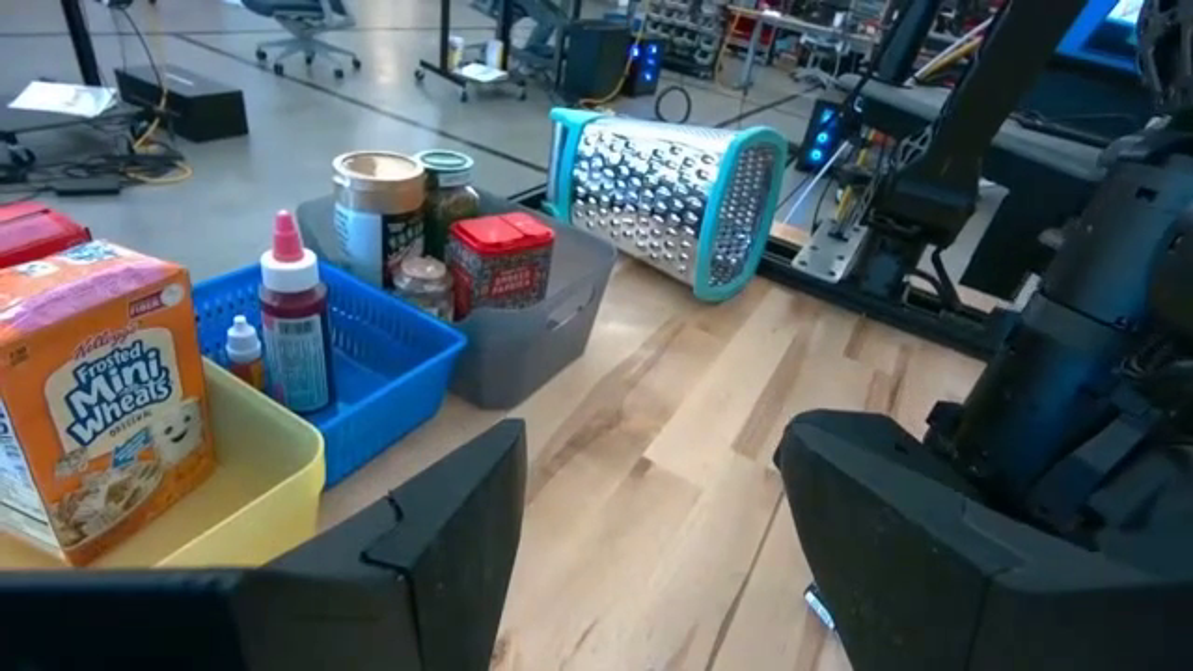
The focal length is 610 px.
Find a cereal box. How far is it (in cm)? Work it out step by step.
Position in the image: (105, 437)
Edge pixels: (107, 243), (107, 548)
Apparent size = 548 - 243 = 305 px
Real size ≈ 13.3 cm
Distance from the camera = focal length * real size / apparent size = 610 * 13.3 / 305 = 26.6 cm
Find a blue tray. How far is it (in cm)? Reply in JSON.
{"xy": [396, 345], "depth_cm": 38.1}
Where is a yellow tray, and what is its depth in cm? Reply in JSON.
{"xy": [246, 515], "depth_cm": 22.5}
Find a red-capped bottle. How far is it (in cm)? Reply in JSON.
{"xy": [295, 332], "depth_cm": 32.8}
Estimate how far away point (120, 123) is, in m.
2.54
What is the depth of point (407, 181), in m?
0.40
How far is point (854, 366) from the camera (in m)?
0.52
